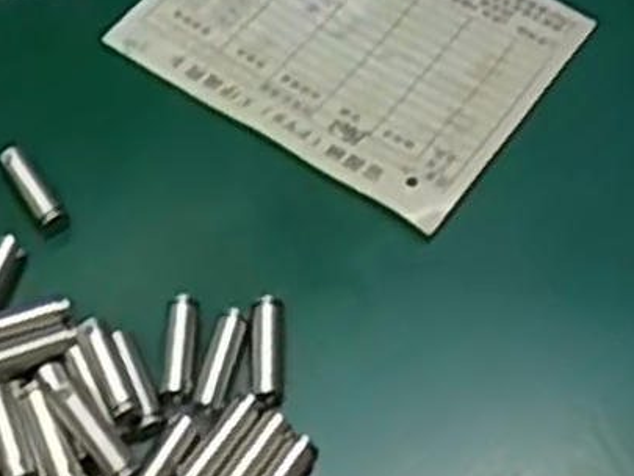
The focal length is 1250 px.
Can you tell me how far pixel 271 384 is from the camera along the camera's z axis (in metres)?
0.29

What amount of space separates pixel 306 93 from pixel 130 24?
5.4 centimetres

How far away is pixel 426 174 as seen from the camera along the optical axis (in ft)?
1.05

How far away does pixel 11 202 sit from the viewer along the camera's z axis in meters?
0.32

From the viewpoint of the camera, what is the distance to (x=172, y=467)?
28.0 cm

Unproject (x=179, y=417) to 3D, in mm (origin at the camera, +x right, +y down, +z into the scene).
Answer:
(-31, 40, 285)

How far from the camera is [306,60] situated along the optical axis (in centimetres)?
34.3

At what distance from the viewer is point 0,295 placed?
0.998ft

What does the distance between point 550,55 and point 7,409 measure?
171 mm

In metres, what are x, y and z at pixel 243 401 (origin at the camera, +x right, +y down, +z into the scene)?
(-0.017, 0.037, 0.285)

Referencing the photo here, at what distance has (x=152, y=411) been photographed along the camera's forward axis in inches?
11.26

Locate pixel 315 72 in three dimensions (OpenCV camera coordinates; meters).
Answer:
(0.000, -0.045, 0.341)

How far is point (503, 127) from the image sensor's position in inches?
12.94

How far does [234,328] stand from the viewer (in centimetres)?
29.6
